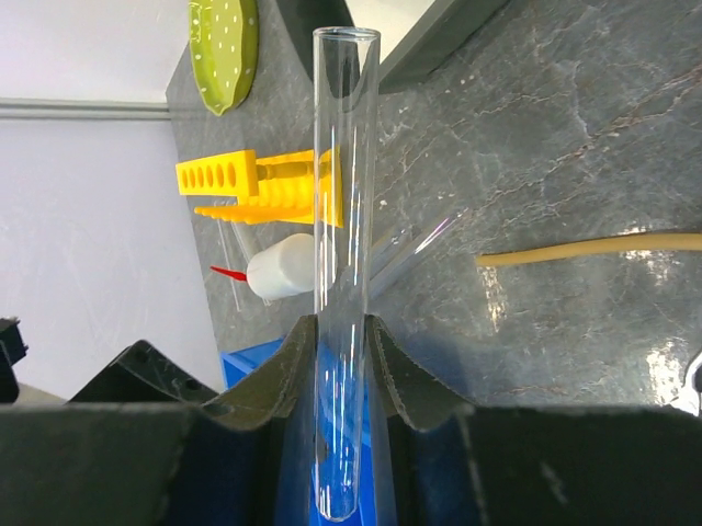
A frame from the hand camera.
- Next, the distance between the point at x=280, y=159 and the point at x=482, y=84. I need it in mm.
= 199
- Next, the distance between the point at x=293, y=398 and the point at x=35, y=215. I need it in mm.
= 909
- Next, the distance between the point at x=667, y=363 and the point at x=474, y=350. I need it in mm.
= 120
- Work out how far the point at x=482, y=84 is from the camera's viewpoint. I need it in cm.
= 26.3
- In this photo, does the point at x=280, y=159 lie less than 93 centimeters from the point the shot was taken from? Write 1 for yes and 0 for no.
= 1
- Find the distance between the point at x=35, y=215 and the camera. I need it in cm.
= 77.9
